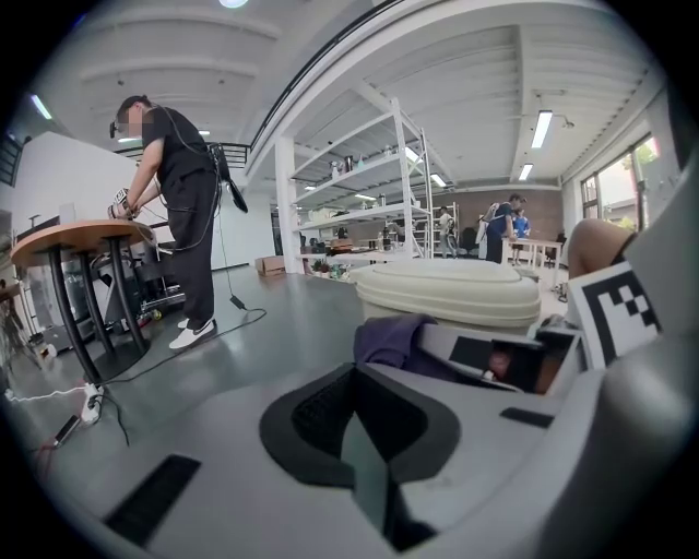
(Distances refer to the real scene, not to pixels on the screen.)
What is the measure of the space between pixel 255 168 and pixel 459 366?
465.2 centimetres

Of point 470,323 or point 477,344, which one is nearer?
point 477,344

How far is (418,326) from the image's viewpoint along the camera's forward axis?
6.37 inches

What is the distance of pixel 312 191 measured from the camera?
76.60 inches

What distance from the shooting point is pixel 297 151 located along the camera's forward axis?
2747mm

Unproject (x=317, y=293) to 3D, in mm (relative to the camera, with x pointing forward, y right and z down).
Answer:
(1583, -333, 120)

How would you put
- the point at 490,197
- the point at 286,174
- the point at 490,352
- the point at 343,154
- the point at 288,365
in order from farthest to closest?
the point at 490,197
the point at 286,174
the point at 343,154
the point at 288,365
the point at 490,352

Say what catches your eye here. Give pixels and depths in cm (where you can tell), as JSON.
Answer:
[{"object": "cloth", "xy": [391, 337], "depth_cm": 16.5}, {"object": "person", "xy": [180, 198]}, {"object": "bin", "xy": [447, 293], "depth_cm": 17.5}]

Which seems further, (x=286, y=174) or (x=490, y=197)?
(x=490, y=197)

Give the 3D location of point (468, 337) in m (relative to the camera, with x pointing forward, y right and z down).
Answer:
(0.108, 0.090, 0.044)

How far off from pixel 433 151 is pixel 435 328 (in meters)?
4.519

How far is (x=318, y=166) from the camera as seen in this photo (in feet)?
6.511

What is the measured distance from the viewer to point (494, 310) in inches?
5.61

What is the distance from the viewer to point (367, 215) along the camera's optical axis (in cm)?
152.2

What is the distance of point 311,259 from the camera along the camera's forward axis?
2839mm

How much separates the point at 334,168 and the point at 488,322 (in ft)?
7.008

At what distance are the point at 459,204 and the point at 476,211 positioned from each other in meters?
0.669

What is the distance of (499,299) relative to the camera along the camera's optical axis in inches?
5.54
